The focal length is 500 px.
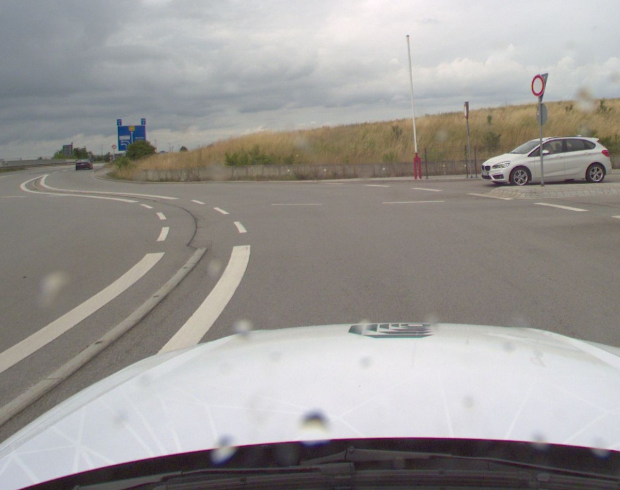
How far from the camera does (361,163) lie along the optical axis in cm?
2680

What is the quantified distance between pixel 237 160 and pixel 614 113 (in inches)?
1115

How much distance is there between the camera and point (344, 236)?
8.41 metres

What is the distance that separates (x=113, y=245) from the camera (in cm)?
909

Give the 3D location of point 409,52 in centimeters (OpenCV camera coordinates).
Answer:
(405, -761, 1902)

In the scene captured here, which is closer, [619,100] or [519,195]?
[519,195]

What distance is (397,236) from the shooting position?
26.7ft

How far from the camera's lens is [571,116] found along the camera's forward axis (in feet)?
111

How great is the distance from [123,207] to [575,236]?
1304 centimetres

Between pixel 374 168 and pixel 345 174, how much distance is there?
4.79ft

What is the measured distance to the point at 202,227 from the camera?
10565mm

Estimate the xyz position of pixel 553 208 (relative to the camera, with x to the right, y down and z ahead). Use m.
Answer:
(5.14, -0.68, 10.03)

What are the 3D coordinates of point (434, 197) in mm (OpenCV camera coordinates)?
(3471, -1255, 13588)

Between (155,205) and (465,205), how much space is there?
9811mm

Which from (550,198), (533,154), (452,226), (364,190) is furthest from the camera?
(364,190)

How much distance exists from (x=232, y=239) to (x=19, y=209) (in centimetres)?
1118

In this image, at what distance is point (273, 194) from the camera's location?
57.1 ft

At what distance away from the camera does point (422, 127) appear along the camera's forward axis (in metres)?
34.3

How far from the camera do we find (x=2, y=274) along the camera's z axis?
7.31 m

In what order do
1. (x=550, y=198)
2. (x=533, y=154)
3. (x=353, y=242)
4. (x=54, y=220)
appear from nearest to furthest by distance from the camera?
(x=353, y=242)
(x=550, y=198)
(x=54, y=220)
(x=533, y=154)

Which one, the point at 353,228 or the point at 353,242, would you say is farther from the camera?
the point at 353,228

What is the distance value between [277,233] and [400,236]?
228cm

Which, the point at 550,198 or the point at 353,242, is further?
the point at 550,198
